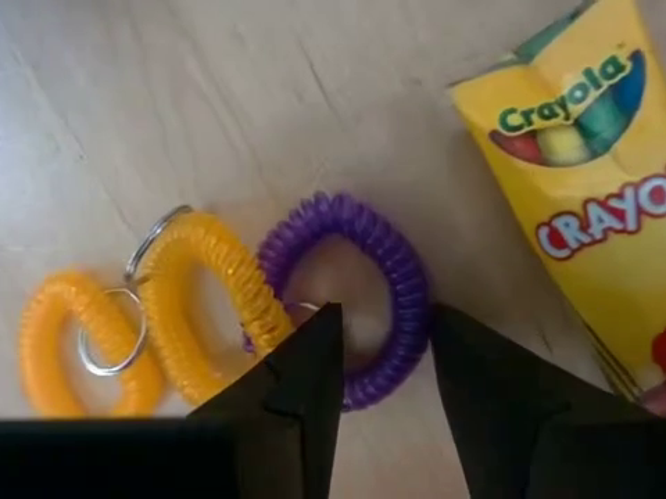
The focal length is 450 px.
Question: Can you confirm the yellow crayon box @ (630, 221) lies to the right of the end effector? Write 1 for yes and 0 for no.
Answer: 1

